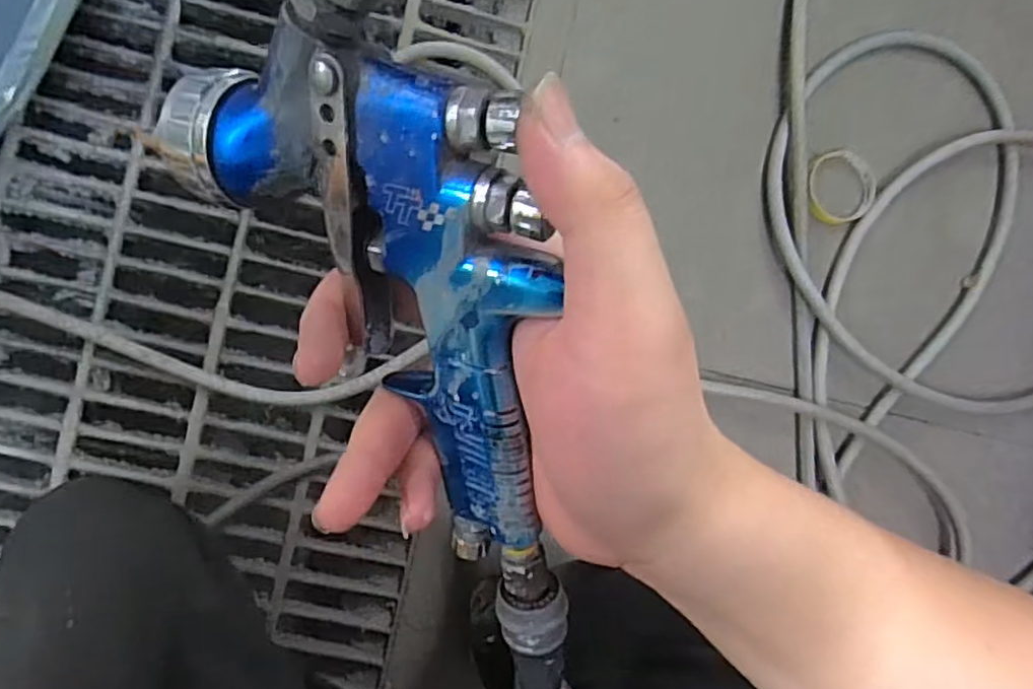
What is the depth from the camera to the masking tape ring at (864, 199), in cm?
81.9
